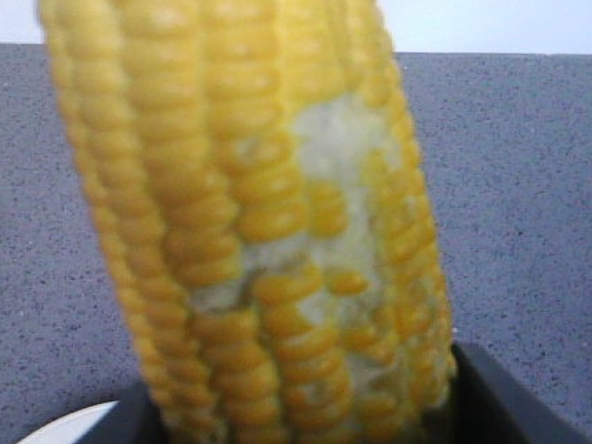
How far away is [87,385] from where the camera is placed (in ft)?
1.361

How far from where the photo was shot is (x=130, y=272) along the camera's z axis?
8.4cm

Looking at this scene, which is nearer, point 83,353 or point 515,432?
point 515,432

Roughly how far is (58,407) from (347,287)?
1.211 feet

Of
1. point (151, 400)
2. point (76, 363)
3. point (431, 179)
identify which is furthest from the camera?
point (431, 179)

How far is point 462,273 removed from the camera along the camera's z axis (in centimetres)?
45.9

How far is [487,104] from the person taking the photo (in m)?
0.548

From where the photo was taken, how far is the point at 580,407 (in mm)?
406

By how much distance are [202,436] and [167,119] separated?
0.138 feet

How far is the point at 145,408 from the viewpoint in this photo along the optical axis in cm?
9.4

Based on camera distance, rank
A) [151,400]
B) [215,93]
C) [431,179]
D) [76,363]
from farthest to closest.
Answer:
[431,179] → [76,363] → [151,400] → [215,93]

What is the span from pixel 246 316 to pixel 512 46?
552mm

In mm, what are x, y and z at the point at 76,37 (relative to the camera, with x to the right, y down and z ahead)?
(-24, -20, 75)

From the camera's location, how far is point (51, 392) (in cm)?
41.3

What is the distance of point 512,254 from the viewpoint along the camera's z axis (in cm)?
46.8

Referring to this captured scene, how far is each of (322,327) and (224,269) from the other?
0.014 m

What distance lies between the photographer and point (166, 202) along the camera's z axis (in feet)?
0.256

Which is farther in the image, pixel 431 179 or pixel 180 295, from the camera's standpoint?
pixel 431 179

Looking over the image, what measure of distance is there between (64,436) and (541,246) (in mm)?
328

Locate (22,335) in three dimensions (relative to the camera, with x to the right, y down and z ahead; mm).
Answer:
(-171, 71, 433)

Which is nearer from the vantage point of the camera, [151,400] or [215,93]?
[215,93]

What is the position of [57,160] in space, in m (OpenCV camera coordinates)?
(-0.177, -0.045, 0.513)

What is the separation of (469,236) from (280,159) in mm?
418
